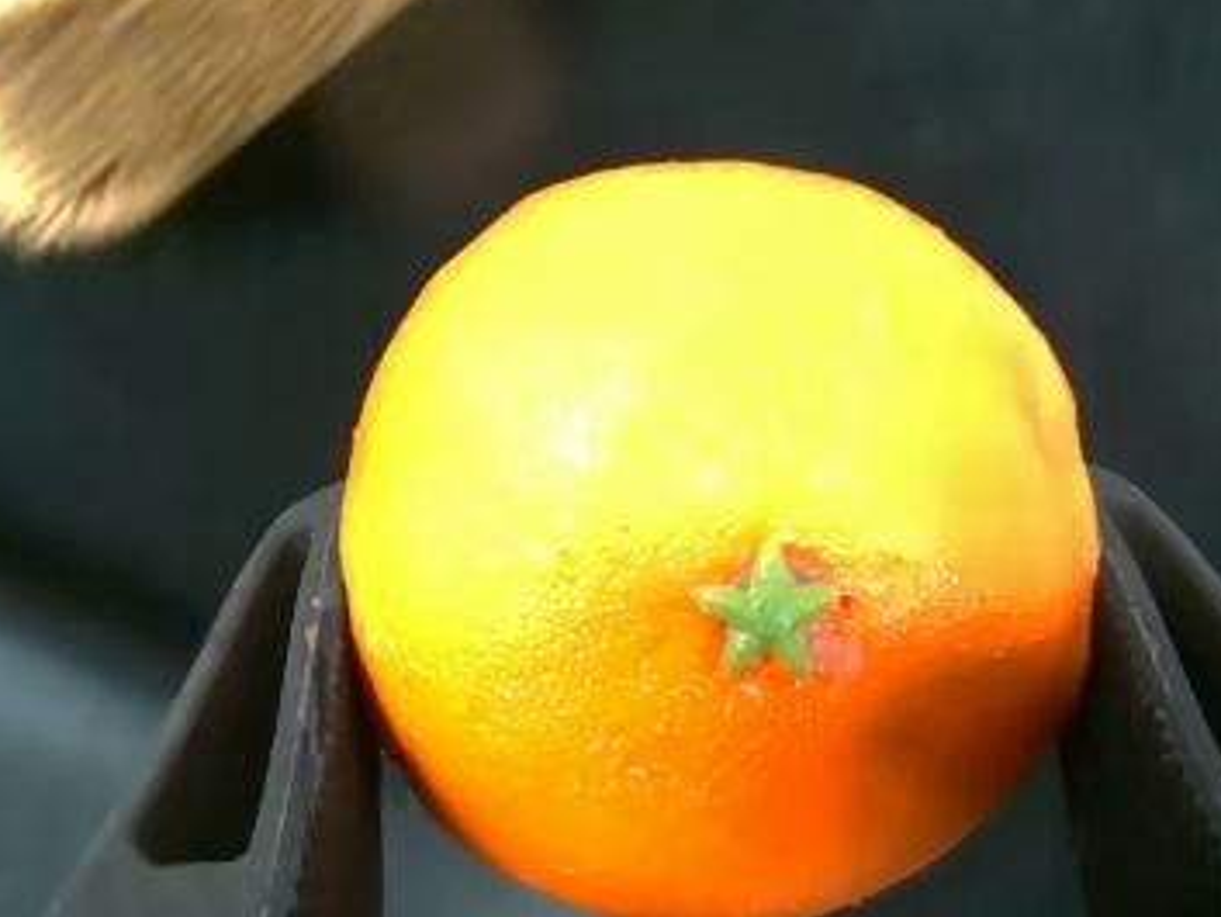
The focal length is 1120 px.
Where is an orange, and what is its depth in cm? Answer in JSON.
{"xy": [714, 548], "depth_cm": 8.0}
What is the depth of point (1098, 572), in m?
0.099
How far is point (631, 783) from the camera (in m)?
0.087
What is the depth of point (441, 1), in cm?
25.5
